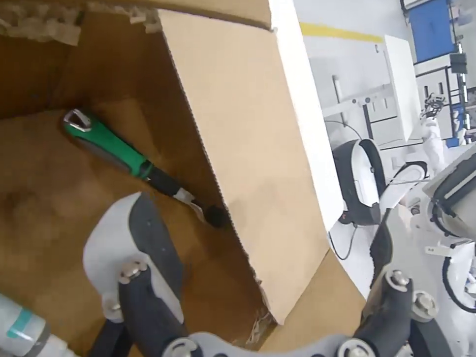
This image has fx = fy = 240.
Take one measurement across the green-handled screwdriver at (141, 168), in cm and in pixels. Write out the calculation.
Real span ≈ 20.2 cm
Opposite edges: (65, 114), (221, 226)
Span in the image = √((221 − 65)² + (226 − 114)²) = 192 px
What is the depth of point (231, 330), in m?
0.20
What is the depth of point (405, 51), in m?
1.52
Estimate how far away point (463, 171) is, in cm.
19.5
